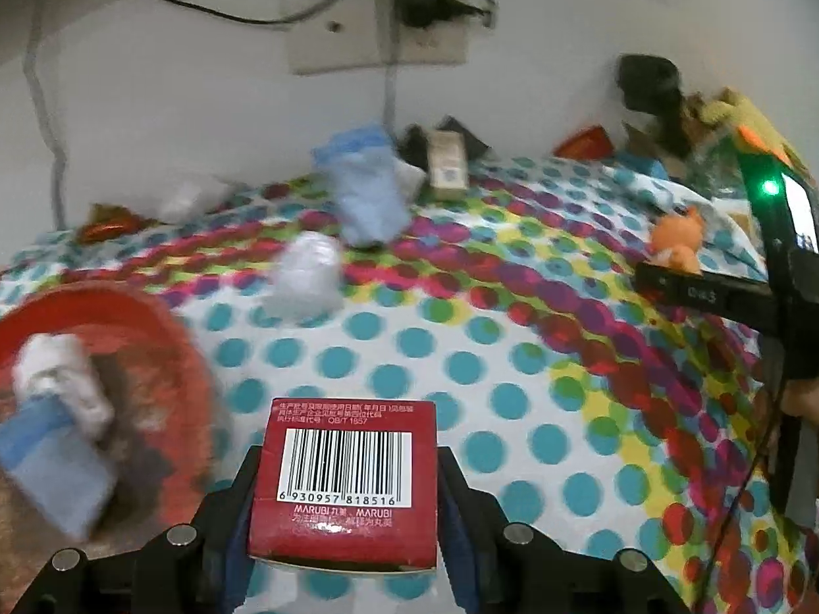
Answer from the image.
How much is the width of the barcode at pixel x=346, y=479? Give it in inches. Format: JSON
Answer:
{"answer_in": 0.7}
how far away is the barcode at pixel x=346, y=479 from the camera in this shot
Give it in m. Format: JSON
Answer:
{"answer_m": 0.092}
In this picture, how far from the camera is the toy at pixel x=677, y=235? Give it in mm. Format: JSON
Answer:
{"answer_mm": 231}
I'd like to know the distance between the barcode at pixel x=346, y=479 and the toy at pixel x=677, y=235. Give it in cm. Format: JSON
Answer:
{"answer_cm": 31.6}
